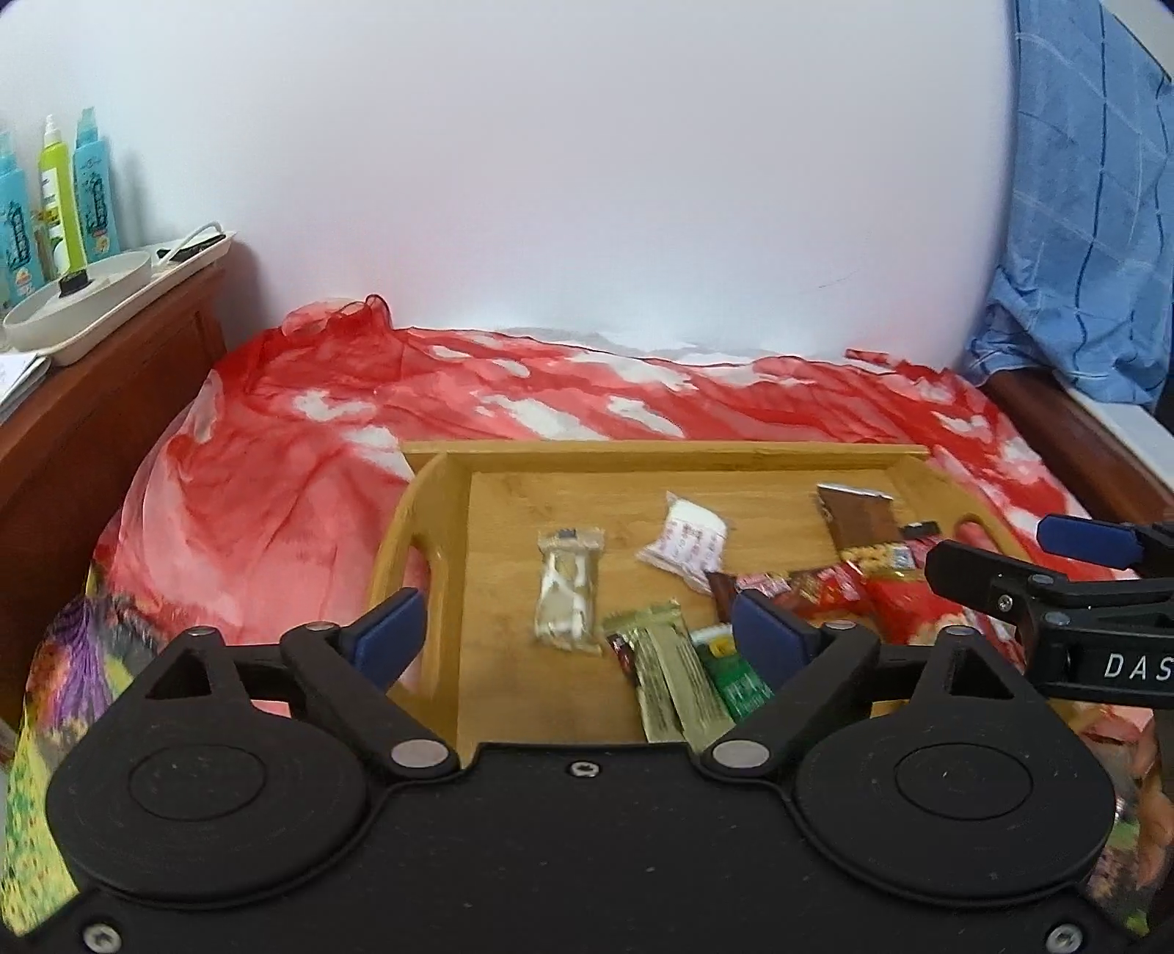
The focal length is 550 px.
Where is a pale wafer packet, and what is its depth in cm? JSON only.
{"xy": [566, 599], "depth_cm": 24.2}
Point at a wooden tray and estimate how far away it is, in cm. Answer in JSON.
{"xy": [441, 485], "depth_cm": 29.3}
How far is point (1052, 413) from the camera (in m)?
0.48
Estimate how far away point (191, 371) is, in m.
0.42
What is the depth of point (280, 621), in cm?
23.5
